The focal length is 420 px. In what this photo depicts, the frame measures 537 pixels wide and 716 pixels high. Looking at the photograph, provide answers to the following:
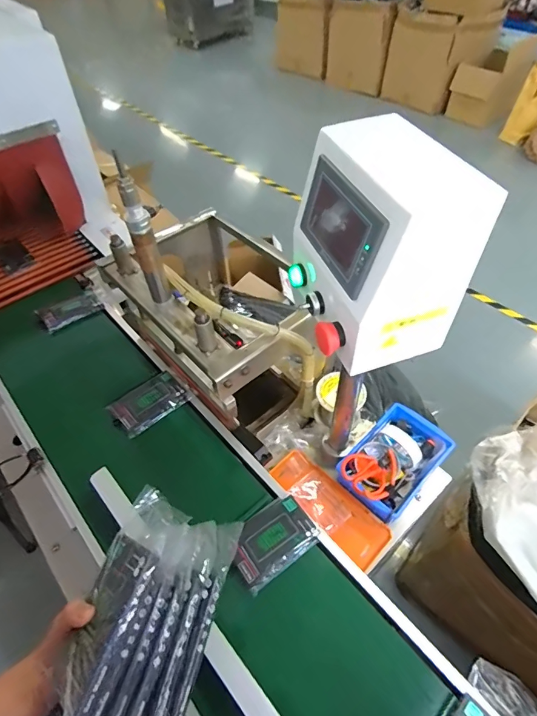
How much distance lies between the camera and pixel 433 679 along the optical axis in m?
0.555

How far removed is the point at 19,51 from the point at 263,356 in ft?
3.225

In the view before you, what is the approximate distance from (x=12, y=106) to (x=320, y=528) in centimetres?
126.9

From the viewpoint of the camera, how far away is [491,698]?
525mm

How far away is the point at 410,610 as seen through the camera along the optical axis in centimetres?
121.6

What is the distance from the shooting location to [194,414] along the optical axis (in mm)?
813

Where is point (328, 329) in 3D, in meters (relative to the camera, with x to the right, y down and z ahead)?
(0.067, -0.032, 0.465)

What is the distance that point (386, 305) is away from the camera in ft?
1.346

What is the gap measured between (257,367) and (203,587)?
1.094ft

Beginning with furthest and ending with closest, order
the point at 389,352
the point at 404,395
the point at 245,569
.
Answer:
1. the point at 404,395
2. the point at 245,569
3. the point at 389,352

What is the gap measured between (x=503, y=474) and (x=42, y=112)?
4.905 ft

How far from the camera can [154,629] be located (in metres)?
0.383

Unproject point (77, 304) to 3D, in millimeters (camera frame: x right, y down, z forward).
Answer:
(-447, -124, 973)

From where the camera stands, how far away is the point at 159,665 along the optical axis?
37.7cm

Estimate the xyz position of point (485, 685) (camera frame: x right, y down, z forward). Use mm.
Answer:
(278, 420, 533)

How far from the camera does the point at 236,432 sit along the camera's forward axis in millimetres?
790

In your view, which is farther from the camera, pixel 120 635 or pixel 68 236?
pixel 68 236

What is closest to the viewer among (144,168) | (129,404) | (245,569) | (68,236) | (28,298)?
(245,569)

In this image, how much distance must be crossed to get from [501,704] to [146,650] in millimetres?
457

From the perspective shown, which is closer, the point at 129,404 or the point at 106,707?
the point at 106,707

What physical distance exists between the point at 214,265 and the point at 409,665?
84.7cm

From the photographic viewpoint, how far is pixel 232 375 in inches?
24.79

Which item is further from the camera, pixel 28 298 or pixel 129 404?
pixel 28 298
